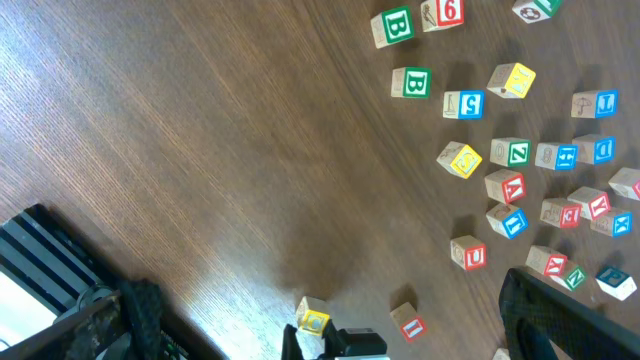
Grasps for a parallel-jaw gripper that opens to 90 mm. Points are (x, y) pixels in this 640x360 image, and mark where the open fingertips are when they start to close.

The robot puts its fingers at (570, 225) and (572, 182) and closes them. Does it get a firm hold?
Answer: Yes

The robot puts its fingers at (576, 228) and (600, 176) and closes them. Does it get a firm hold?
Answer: Yes

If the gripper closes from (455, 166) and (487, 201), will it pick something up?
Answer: No

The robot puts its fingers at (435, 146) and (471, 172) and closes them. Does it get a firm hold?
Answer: Yes

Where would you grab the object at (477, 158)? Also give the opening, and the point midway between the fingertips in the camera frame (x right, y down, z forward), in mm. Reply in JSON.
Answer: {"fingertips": [[452, 179], [457, 136]], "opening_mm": 52, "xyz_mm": [162, -28, 393]}

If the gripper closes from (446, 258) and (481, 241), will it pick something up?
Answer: Yes

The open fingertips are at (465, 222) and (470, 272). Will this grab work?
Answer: Yes

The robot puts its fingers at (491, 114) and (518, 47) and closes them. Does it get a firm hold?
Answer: Yes

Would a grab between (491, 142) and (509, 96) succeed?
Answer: No

